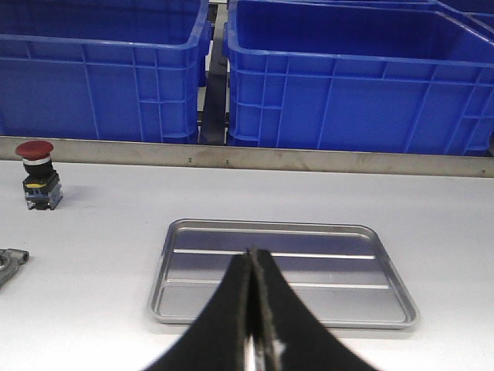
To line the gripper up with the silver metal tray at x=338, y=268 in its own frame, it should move 3.6 in right and 6.1 in down.
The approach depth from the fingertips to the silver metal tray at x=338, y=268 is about 9.4 in.
